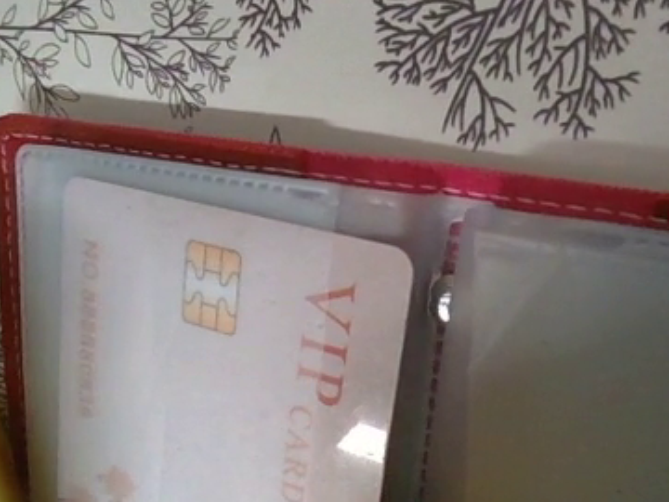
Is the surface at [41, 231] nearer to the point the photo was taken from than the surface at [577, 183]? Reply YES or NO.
NO
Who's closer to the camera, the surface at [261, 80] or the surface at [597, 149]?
The surface at [597, 149]
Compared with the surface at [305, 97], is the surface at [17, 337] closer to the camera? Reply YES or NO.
NO
